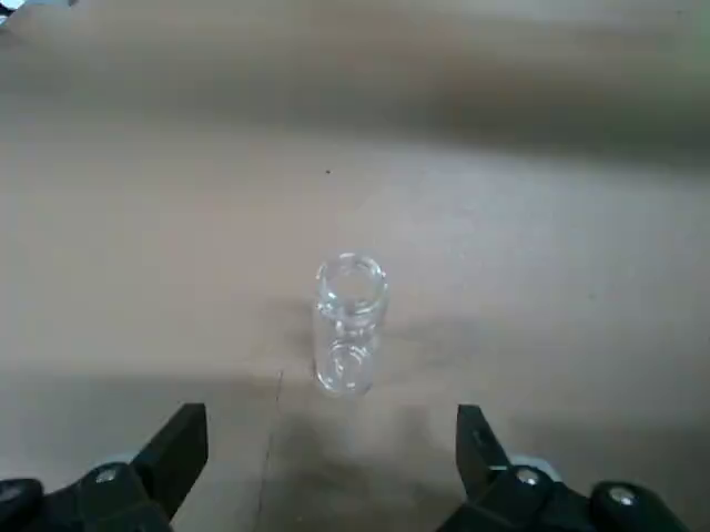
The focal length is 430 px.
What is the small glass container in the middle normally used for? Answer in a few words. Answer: holding small amounts of liquid
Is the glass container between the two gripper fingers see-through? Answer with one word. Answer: yes
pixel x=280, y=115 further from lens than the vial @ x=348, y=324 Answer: yes
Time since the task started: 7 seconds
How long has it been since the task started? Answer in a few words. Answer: 7 seconds
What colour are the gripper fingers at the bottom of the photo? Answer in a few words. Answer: black
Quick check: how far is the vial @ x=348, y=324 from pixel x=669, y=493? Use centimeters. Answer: 14.8 cm
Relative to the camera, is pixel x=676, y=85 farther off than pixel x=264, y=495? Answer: yes
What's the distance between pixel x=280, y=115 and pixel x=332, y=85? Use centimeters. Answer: 5.5 cm
